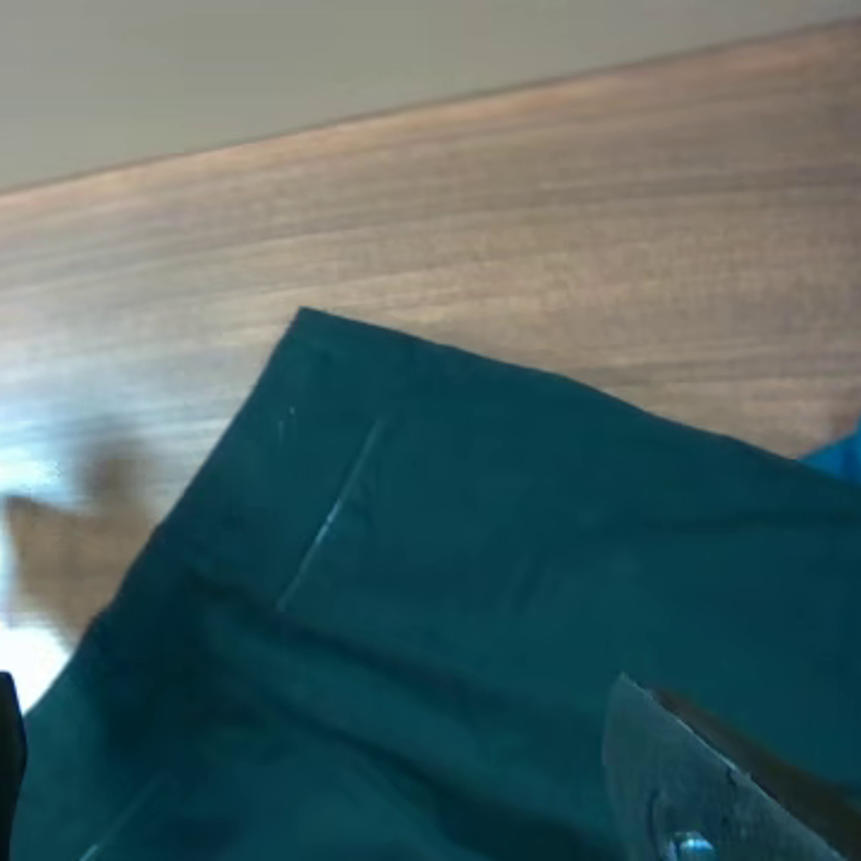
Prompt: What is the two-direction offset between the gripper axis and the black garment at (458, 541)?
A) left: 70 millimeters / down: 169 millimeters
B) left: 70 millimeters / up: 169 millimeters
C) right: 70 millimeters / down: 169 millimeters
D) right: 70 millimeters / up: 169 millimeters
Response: C) right: 70 millimeters / down: 169 millimeters

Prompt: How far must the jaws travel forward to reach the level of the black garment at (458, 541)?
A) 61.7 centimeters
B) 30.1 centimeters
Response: B) 30.1 centimeters

